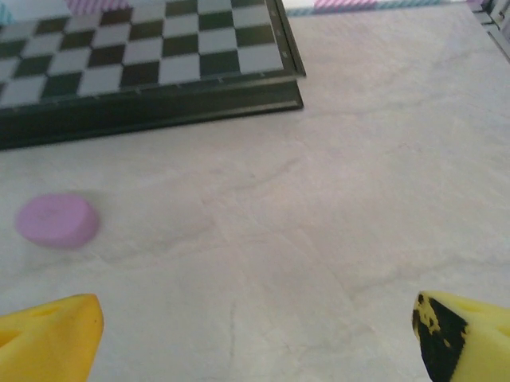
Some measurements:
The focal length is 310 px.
What's the fingertip-to-target distance if the target is the pink-purple disc? A rough figure will do. Say it as you would aloud.
Answer:
twenty-one centimetres
